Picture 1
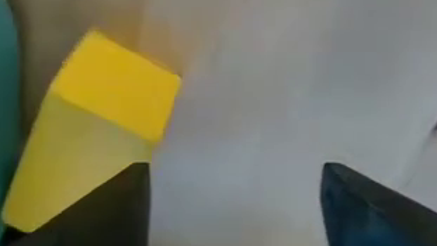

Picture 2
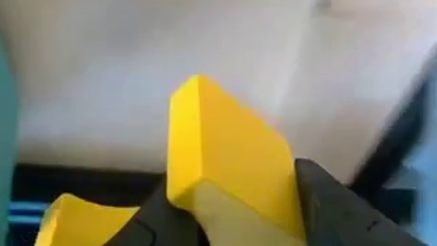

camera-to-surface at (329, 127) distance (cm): 21
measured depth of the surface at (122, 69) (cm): 17
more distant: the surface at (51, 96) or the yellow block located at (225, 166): surface at (51, 96)
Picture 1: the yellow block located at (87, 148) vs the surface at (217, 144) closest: yellow block located at (87, 148)
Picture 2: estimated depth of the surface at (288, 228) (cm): 9
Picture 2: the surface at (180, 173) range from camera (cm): 8
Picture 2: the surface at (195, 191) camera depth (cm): 8
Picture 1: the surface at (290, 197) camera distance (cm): 17
